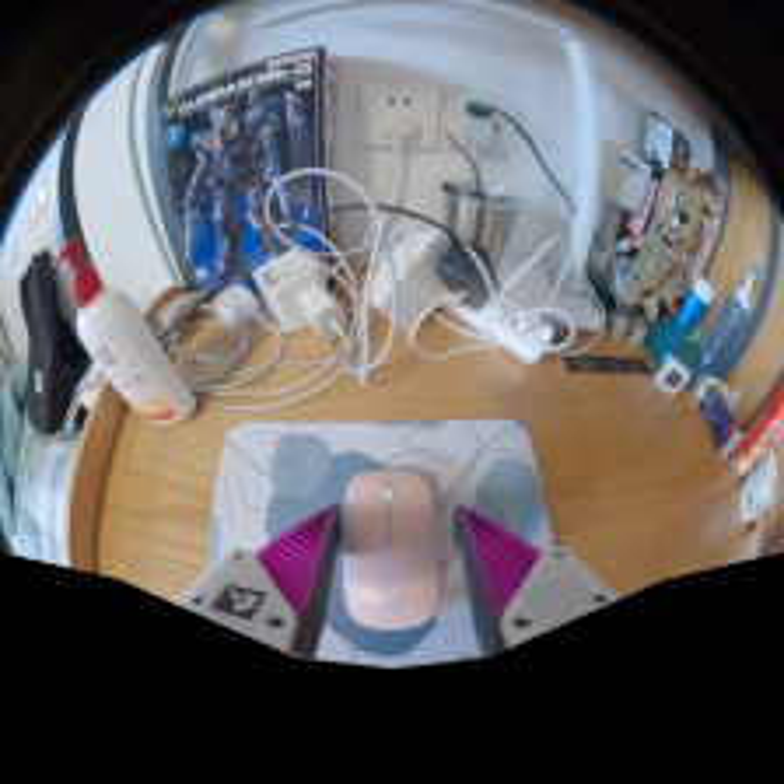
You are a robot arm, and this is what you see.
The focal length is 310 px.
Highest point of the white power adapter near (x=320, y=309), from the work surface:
5cm
